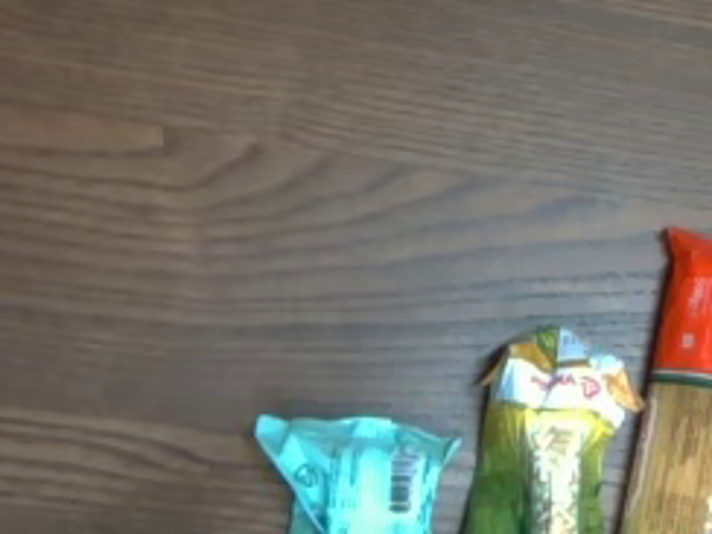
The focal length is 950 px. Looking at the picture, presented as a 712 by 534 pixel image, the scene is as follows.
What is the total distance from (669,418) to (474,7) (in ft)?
0.679

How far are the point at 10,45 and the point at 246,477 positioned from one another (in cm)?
20.8

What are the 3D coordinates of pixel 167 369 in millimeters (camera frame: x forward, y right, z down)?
(404, -74, 42)

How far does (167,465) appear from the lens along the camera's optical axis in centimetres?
39.5

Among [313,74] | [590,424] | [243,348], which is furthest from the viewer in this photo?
[313,74]

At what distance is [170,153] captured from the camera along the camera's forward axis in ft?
1.396

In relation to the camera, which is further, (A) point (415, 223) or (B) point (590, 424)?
(A) point (415, 223)

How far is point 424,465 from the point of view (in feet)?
1.182

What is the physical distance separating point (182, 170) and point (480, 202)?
0.126m

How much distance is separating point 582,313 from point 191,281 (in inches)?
6.50

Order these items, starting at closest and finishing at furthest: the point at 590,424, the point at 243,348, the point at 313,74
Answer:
the point at 590,424
the point at 243,348
the point at 313,74

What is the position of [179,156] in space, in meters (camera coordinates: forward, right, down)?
(0.425, -0.072, -0.046)

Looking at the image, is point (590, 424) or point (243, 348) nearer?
point (590, 424)

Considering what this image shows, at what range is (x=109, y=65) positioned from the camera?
0.435m

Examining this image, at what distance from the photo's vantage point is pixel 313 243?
415mm

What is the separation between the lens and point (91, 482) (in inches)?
15.54

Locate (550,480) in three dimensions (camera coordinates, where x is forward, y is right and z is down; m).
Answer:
(0.336, 0.070, 0.077)

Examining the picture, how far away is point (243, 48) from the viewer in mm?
436

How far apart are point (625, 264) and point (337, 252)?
0.414 feet

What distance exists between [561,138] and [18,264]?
23.4 cm

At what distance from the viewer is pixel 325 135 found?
426mm

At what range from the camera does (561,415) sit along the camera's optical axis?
1.132ft
